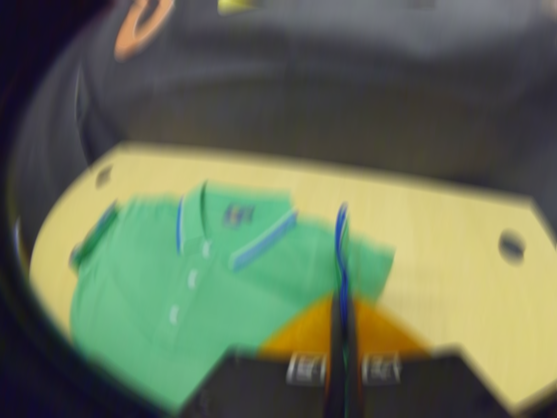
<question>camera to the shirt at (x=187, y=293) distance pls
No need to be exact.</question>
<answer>Looks like 21cm.</answer>
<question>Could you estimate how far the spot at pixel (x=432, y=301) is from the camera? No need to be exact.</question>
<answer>17cm from the camera.</answer>
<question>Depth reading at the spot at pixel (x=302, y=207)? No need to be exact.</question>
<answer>The spot at pixel (x=302, y=207) sits about 31cm away.</answer>
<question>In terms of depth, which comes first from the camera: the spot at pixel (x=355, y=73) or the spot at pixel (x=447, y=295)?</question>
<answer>The spot at pixel (x=447, y=295) is closer.</answer>
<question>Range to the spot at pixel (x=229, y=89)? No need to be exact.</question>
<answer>It's about 33cm away.</answer>
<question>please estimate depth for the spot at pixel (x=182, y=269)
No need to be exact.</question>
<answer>Depth: 24cm.</answer>
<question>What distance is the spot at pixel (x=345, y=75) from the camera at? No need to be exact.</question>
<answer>Looks like 25cm.</answer>
